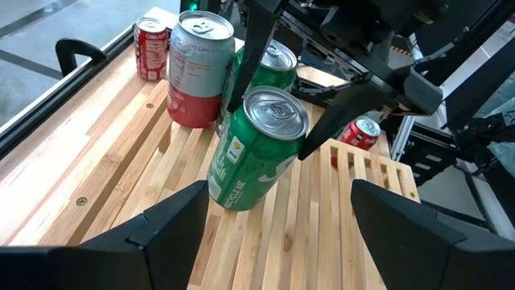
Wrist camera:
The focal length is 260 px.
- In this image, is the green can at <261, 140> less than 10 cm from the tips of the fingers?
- Yes
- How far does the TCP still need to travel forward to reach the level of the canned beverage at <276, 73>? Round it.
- About 16 cm
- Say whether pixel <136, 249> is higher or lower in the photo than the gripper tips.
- Lower
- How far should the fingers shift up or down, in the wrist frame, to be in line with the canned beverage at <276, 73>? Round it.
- 4 cm up
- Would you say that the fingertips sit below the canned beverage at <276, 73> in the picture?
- Yes
